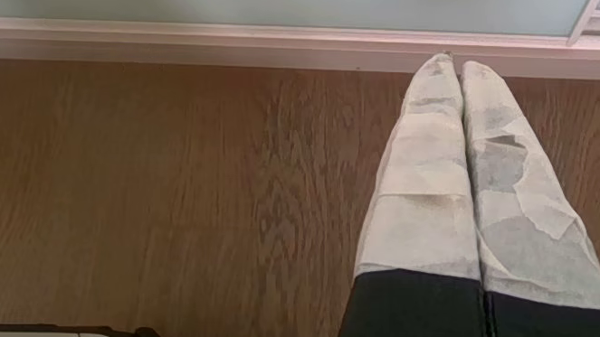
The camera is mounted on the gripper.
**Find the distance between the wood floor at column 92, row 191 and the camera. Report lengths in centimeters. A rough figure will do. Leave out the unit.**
81

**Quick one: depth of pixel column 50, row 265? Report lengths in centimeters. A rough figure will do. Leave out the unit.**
79

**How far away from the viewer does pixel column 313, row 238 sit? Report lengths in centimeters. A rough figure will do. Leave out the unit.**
75

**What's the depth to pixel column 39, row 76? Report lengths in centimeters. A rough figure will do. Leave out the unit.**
87

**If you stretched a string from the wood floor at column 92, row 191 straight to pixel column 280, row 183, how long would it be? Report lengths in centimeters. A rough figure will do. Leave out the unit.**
24

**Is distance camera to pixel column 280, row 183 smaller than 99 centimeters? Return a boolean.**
True

